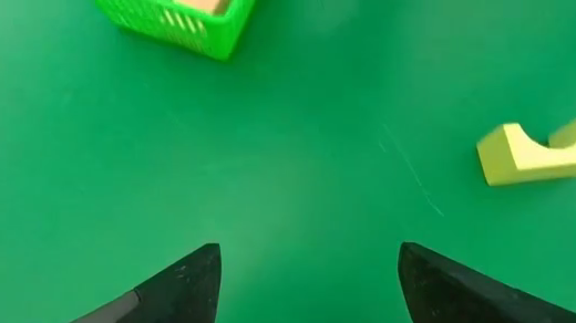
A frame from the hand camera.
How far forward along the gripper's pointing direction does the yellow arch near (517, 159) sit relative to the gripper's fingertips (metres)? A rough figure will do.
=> 0.11 metres
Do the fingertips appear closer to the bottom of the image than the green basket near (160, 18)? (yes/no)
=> yes
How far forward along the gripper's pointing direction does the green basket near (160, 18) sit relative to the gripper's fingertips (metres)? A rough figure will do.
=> 0.15 metres
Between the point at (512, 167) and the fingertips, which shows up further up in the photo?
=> the point at (512, 167)
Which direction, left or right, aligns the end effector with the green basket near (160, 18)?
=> left
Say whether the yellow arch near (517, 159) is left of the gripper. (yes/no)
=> no
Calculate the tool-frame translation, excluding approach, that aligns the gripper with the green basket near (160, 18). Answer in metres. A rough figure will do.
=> left 0.08 metres and up 0.09 metres
